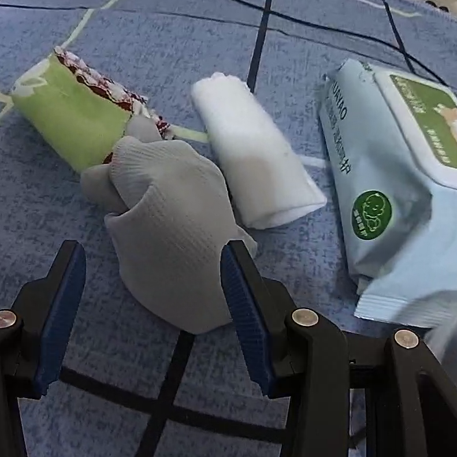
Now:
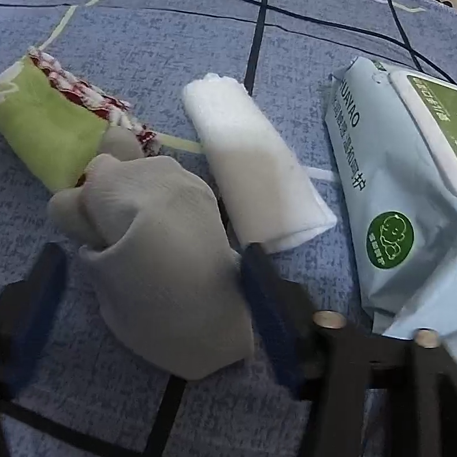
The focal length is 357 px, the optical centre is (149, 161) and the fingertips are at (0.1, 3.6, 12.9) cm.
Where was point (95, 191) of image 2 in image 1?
[120, 165]
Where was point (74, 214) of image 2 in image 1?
[103, 183]
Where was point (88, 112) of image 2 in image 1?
[112, 104]
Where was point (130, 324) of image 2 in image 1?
[146, 285]
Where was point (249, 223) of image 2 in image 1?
[250, 200]
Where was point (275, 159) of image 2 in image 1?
[272, 147]
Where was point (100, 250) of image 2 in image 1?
[123, 214]
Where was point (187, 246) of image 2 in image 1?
[197, 214]
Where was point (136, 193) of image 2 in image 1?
[154, 168]
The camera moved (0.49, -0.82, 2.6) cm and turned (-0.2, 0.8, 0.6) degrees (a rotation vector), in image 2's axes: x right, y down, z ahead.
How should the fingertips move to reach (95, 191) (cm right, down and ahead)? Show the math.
In image 1: (120, 165)
Lens distortion: small
With the camera's turn undone = (120, 165) rotated by (0.2, -0.8, -0.6) degrees = (115, 164)
Disparity in y = 164 − 191 = -27 px
Pixels from centre = 164 − 161 = 3 px
Depth = (focal length × move down − pixels from centre × move ahead) / disparity = (357 × (-0.82) − 3 × 2.6) / (-27) = (-292.74 − 7.8) / (-27) = -300.54 / (-27) = 11.1 cm
Right of the camera = (x − centre x) × depth / focal length = (95 − 149) × 11.1 / 357 = -1.7 cm
Down from the camera = (y − centre y) × depth / focal length = (191 − 161) × 11.1 / 357 = 0.9 cm
Offset = (right, down, depth) − fingertips = (-1.7, 0.9, 11.1) − (0.1, 3.6, 12.9) = (-1.8, -2.7, -1.8) cm
Would the fingertips close on that exact spot? no
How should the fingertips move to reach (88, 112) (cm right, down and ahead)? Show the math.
In image 1: (112, 104)
Lens distortion: small
With the camera's turn undone = (112, 104) rotated by (0.2, -0.8, -0.6) degrees = (106, 103)
Disparity in x = 106 − 88 = 18 px
Pixels from centre = 106 − 149 = -43 px
Depth = (focal length × move right − pixels from centre × move ahead) / disparity = (357 × 0.49 − (-43) × 2.6) / 18 = (174.93 − (-111.8)) / 18 = 286.73 / 18 = 15.9 cm
Right of the camera = (x − centre x) × depth / focal length = (88 − 149) × 15.9 / 357 = -2.7 cm
Down from the camera = (y − centre y) × depth / focal length = (112 − 161) × 15.9 / 357 = -2.2 cm
Offset = (right, down, depth) − fingertips = (-2.7, -2.2, 15.9) − (0.1, 3.6, 12.9) = (-2.8, -5.8, 3.0) cm
Would the fingertips close on that exact spot? no
